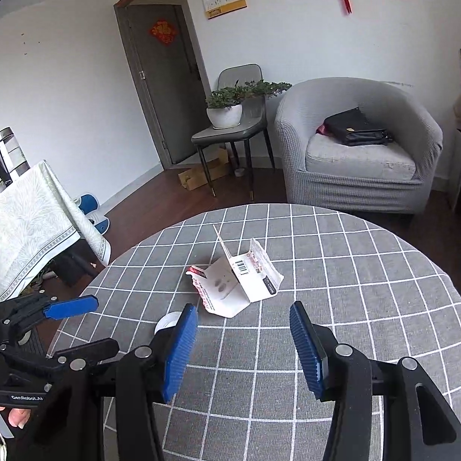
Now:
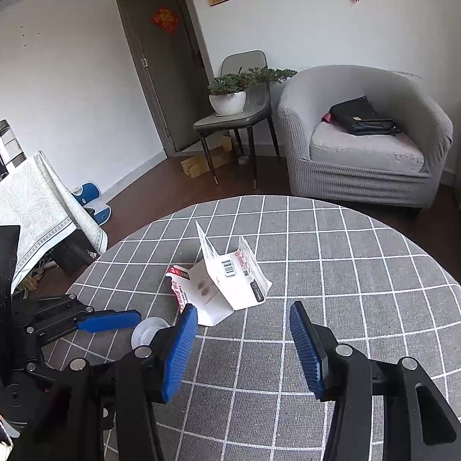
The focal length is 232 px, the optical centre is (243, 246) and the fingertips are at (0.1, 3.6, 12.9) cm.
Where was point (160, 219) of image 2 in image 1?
[172, 226]
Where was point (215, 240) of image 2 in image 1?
[227, 243]
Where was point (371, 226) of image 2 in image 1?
[366, 228]
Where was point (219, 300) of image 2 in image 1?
[235, 295]
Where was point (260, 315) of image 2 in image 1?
[273, 306]
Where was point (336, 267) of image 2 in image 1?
[337, 263]
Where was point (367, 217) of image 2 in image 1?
[363, 221]
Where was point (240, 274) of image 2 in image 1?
[253, 272]
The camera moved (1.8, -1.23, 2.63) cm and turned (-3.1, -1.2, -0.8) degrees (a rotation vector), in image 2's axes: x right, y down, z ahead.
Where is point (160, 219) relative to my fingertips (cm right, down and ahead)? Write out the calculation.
In image 1: (172, 226)
Lens distortion: too large to triangulate
Depth by eye ≈ 32.1 cm
Right of the camera ≈ -12.0 cm
Down from the camera ≈ -3.9 cm
From the fingertips = (right, down, depth) - fingertips = (-12.0, -3.9, 32.1) - (0.1, 3.6, 12.9) = (-12.1, -7.5, 19.2) cm
Between the fingers? no
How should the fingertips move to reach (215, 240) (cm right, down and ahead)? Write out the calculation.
In image 1: (227, 243)
Lens distortion: small
Without the rotation = (227, 243) rotated by (3.1, 1.2, 0.8) degrees = (232, 230)
Parallax in x = 232 - 215 = 17 px
Pixels from centre = 232 - 243 = -11 px
Depth = (focal length · move right - pixels from centre · move ahead) / parallax = (232 · 1.8 - (-11) · 2.63) / 17 = (417.6 - (-28.93)) / 17 = 446.53 / 17 = 26.3 cm
Right of the camera = (x - centre x) · depth / focal length = (215 - 243) · 26.3 / 232 = -3.2 cm
Down from the camera = (y - centre y) · depth / focal length = (240 - 246) · 26.3 / 232 = -0.7 cm
From the fingertips = (right, down, depth) - fingertips = (-3.2, -0.7, 26.3) - (0.1, 3.6, 12.9) = (-3.3, -4.3, 13.4) cm
Between the fingers? no
